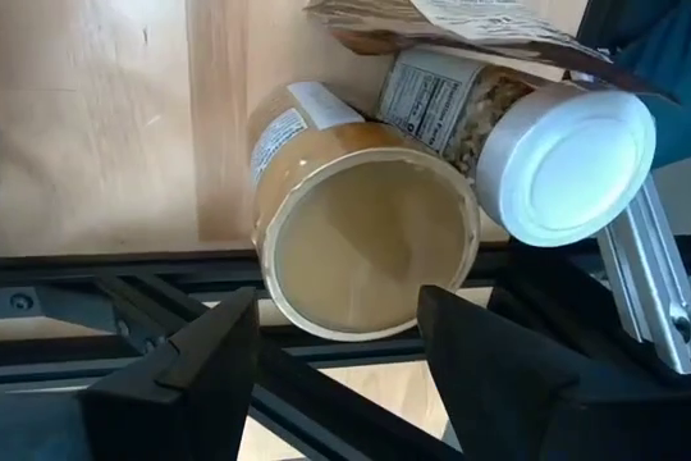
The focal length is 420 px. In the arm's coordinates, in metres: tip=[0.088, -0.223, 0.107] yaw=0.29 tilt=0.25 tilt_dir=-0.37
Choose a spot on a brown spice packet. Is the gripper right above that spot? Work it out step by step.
Brown spice packet: pixel (440, 24)
Going straight down, the gripper lands at: (332, 304)
Gap right in the picture ≈ 0.029 m
Gap up in the picture ≈ 0.065 m
Picture right, in the arm's axes = (cos(yaw), sin(yaw)) = (cos(0.29), sin(0.29)) = (0.958, 0.286)
Picture up, in the arm's axes = (-sin(yaw), cos(yaw)) = (-0.286, 0.958)
Move = gap right × picture right + gap up × picture up = 0.029 × (0.958, 0.286) + 0.065 × (-0.286, 0.958) = (0.009, 0.071) m
Goal = tip + move = (0.088, -0.223) + (0.009, 0.071) = (0.097, -0.152) m
Distance to move = √(0.009² + 0.071²) = 0.072 m
Lined up (within 0.02 m)? 0.072 ≥ 0.02, so no
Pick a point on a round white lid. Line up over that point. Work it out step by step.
Round white lid: pixel (566, 159)
Going straight down, the gripper lands at: (332, 304)
Gap right in the picture ≈ 0.062 m
Gap up in the picture ≈ 0.035 m
Picture right, in the arm's axes = (cos(yaw), sin(yaw)) = (cos(0.29), sin(0.29)) = (0.958, 0.286)
Picture up, in the arm's axes = (-sin(yaw), cos(yaw)) = (-0.286, 0.958)
Move = gap right × picture right + gap up × picture up = 0.062 × (0.958, 0.286) + 0.035 × (-0.286, 0.958) = (0.049, 0.051) m
Goal = tip + move = (0.088, -0.223) + (0.049, 0.051) = (0.137, -0.172) m
Distance to move = √(0.049² + 0.051²) = 0.071 m
Lined up before moving (within 0.02 m)? 0.071 ≥ 0.02, so no
